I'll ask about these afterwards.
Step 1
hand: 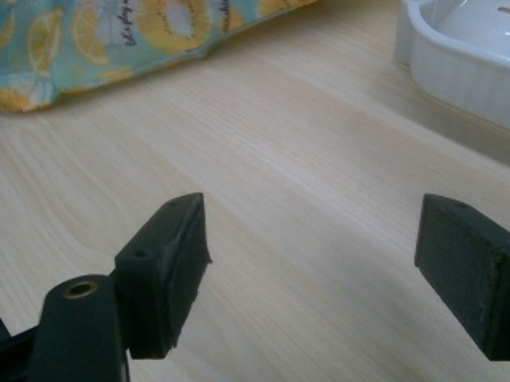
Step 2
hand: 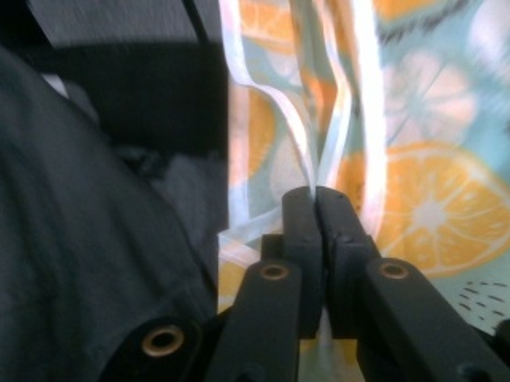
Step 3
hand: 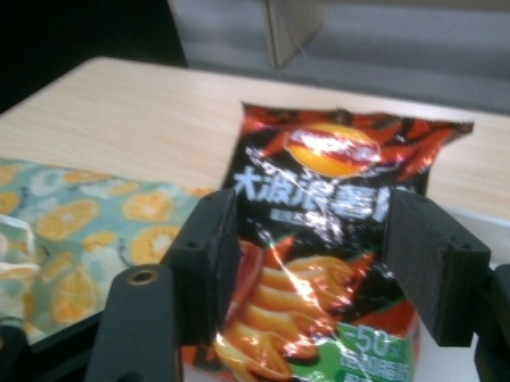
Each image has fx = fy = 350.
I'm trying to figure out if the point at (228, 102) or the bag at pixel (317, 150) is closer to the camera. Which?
The bag at pixel (317, 150)
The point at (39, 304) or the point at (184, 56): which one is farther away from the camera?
The point at (184, 56)
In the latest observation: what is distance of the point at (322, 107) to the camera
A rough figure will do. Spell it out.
Forty-two centimetres
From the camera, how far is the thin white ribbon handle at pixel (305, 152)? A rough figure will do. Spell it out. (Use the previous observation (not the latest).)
Eleven centimetres
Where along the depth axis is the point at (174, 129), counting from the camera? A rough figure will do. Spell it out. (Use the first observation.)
Twenty centimetres
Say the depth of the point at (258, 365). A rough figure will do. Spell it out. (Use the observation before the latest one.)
Five centimetres
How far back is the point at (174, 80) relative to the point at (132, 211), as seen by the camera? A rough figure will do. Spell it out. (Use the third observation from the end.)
Three centimetres
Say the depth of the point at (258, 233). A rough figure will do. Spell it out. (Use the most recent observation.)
Twenty-one centimetres
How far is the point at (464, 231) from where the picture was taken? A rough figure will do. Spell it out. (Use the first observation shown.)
Eight centimetres
